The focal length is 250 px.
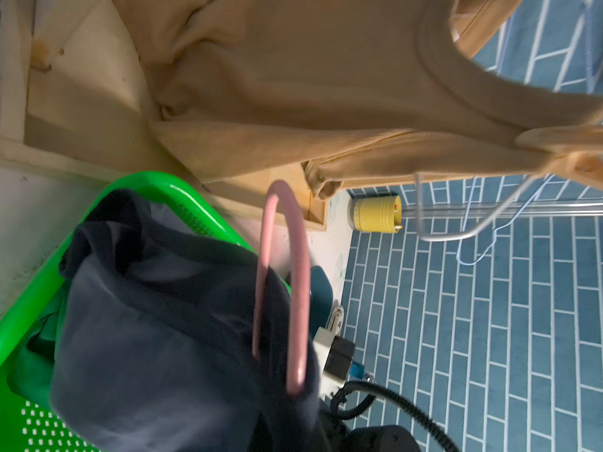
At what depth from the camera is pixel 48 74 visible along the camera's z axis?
0.24 metres

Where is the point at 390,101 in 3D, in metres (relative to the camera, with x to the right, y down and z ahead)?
(0.065, -0.086, 0.198)

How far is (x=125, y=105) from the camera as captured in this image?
0.30 m

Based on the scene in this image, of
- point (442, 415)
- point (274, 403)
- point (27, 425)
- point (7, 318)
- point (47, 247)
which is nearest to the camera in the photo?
point (274, 403)

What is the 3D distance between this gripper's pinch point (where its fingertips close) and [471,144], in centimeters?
15.4

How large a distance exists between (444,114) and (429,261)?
78.7 cm

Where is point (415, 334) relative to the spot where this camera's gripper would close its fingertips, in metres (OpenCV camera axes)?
(0.366, 0.270, 0.721)

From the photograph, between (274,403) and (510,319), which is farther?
(510,319)

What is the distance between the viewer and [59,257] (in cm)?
18.1

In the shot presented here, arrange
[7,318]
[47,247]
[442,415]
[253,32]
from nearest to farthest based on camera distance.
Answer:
[7,318] < [47,247] < [253,32] < [442,415]

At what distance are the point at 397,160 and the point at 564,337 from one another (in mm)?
826

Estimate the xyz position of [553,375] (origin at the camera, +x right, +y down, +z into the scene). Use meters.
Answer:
(0.621, 0.346, 0.643)

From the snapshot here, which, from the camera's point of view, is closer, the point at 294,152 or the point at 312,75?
the point at 294,152

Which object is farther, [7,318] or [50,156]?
[50,156]

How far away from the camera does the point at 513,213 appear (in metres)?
0.80

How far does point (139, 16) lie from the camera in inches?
11.36

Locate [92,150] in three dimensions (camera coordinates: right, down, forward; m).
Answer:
(-0.233, -0.079, 0.274)

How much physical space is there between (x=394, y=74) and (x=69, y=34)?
256mm

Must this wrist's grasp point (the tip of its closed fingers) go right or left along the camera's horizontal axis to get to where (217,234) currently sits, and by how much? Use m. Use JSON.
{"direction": "left", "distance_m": 0.102}

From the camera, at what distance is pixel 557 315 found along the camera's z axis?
67.9cm

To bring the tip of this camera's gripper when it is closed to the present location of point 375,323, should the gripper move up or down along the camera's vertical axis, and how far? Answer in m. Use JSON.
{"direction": "down", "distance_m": 0.264}

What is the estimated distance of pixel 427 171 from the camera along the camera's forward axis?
162 mm

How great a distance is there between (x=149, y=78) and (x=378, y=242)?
32.93 inches

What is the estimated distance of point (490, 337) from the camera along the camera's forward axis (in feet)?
2.38

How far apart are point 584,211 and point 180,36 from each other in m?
1.00

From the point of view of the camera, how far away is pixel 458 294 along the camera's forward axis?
0.80 meters

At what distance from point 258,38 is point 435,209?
0.78 meters
